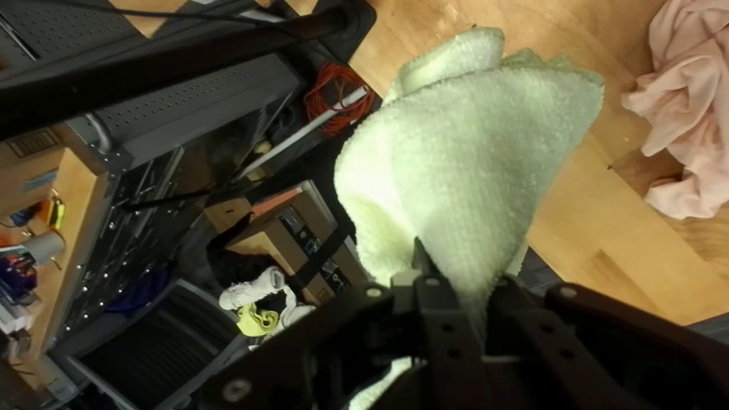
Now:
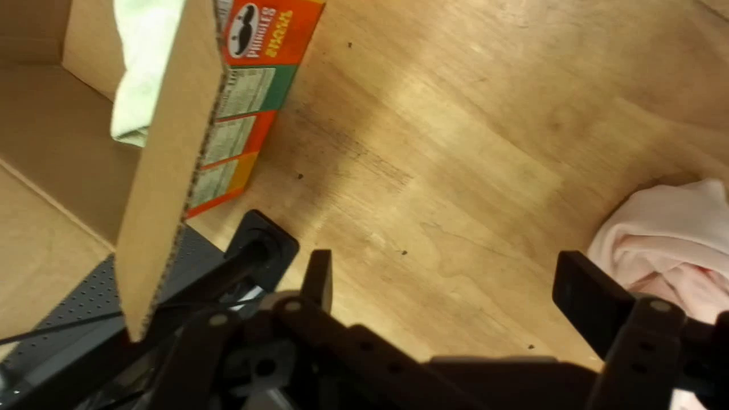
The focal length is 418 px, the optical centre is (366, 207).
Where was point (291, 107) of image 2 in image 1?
out of view
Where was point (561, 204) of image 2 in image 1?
out of view
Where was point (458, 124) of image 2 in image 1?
out of view
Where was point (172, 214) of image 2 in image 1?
out of view
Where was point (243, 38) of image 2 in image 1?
out of view
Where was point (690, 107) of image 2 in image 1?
out of view
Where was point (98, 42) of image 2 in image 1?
out of view
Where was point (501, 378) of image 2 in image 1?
on the gripper
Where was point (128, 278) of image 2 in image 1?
out of view
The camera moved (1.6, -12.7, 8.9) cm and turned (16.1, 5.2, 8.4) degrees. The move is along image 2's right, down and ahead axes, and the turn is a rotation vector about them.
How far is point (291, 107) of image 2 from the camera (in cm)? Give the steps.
Same point in image 1: out of view, so can't triangulate
Estimated depth ≈ 43.0 cm
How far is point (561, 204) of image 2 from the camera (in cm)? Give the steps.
Same point in image 1: out of view, so can't triangulate
Estimated depth ≈ 37.2 cm
